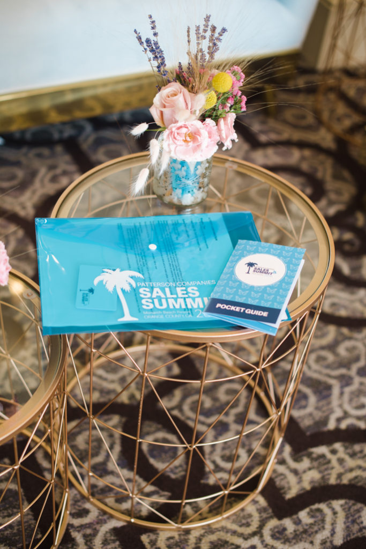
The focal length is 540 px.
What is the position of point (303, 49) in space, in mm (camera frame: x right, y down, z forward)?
(521, -979, 2346)

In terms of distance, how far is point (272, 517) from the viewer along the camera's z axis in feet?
3.44

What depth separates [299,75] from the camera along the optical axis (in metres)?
2.22

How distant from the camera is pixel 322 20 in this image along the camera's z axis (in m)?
2.18

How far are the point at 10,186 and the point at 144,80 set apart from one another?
554mm

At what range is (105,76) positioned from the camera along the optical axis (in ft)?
5.65

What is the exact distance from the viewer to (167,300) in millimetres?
796

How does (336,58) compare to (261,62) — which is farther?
(336,58)

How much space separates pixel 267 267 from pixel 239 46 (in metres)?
0.37

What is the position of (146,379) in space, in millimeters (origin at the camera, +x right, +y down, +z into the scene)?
(-85, 243, 1255)

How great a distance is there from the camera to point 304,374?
4.28ft

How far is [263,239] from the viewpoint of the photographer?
1.35 metres

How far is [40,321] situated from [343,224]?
3.65ft

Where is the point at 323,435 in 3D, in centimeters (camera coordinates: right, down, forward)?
(31, 35, 119)

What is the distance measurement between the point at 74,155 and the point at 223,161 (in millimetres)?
839

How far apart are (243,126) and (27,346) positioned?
4.20 ft

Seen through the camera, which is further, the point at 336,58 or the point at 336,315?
the point at 336,58

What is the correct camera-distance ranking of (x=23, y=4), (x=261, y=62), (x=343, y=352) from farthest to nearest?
(x=261, y=62)
(x=23, y=4)
(x=343, y=352)

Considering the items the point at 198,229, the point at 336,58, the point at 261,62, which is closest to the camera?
the point at 198,229

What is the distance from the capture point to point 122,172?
109 centimetres

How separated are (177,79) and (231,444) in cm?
74

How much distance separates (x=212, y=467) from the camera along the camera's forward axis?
1.11m

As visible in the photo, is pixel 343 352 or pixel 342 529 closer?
pixel 342 529
